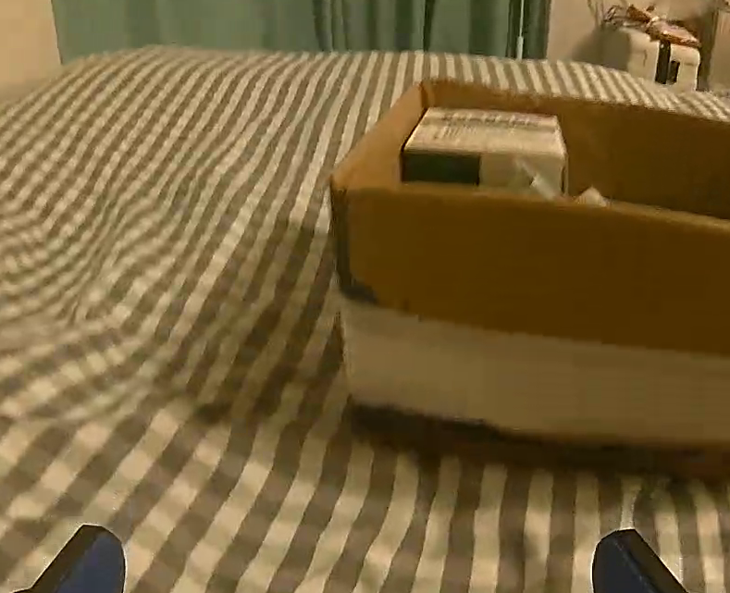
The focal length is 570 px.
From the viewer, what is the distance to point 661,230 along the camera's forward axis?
0.147m

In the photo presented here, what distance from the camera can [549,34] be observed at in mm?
1985

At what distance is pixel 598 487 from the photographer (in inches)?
7.57

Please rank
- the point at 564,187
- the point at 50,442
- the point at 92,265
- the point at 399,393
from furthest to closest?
the point at 92,265 > the point at 564,187 > the point at 399,393 > the point at 50,442

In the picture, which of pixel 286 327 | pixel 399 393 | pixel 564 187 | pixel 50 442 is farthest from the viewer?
pixel 286 327

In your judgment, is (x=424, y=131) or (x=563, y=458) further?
(x=424, y=131)

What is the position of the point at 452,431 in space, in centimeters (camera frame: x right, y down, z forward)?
(3.2, 4.9, 20.1)

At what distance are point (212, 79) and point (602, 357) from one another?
1.742 feet

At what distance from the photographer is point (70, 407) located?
0.186 m

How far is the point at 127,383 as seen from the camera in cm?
22.6

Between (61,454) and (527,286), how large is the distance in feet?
0.506

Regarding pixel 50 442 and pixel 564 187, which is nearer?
pixel 50 442

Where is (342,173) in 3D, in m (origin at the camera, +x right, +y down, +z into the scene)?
(-0.007, -0.039, 0.176)

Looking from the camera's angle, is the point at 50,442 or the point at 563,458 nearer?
the point at 50,442

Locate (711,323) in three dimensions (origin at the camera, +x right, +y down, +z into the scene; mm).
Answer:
(109, 5, 155)

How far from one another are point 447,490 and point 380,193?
0.110m

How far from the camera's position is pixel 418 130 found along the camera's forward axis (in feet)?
0.901

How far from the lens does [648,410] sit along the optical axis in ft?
0.580

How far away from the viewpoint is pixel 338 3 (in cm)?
205.2

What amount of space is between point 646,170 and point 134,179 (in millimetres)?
372

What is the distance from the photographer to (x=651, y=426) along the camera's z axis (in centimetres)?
18.0

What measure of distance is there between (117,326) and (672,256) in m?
0.246

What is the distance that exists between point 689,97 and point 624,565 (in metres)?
0.664
